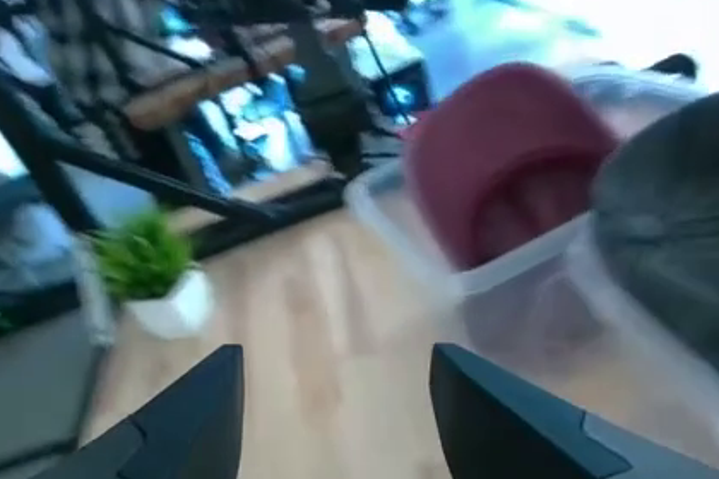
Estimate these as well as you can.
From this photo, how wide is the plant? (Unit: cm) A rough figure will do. 10
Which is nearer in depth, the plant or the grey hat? grey hat
